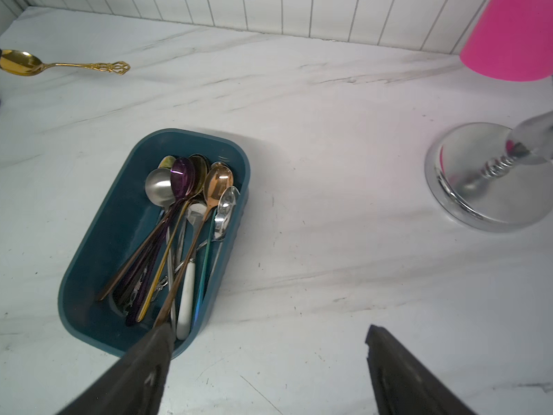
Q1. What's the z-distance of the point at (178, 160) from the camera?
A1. Looks like 317 millimeters.

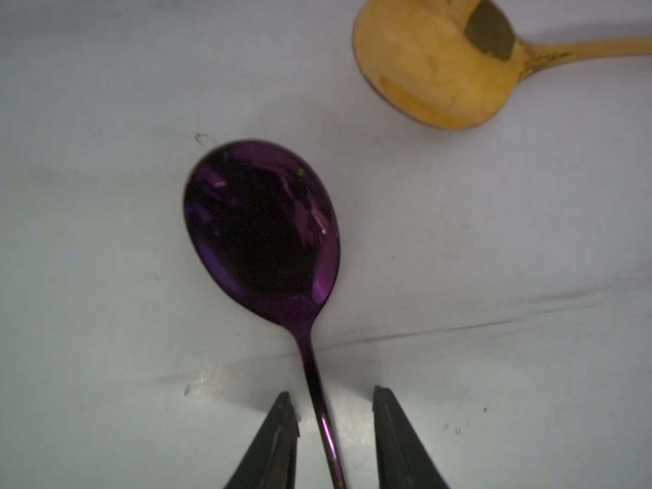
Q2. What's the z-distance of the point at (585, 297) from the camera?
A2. Looks like 90 millimeters.

